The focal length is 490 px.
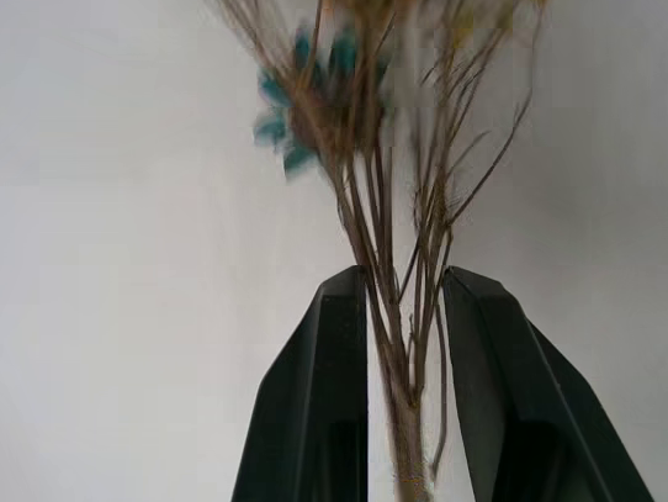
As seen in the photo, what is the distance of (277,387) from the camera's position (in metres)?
0.070

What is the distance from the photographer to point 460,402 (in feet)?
0.291

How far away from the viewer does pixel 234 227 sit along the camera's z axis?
184 mm

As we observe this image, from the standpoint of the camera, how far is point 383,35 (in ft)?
0.362

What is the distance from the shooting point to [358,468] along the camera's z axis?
66 millimetres

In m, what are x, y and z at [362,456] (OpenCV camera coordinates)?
(0.004, 0.029, 0.068)

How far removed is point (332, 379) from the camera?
6.8 centimetres

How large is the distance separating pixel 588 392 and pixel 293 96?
8.9cm

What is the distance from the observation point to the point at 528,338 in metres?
0.072

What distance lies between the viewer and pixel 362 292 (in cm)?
8.7

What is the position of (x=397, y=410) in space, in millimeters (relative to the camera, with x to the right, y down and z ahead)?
(14, 35, 105)

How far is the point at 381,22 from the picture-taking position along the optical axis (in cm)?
10.9

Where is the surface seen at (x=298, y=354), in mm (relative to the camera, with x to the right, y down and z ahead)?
(-5, 16, 75)
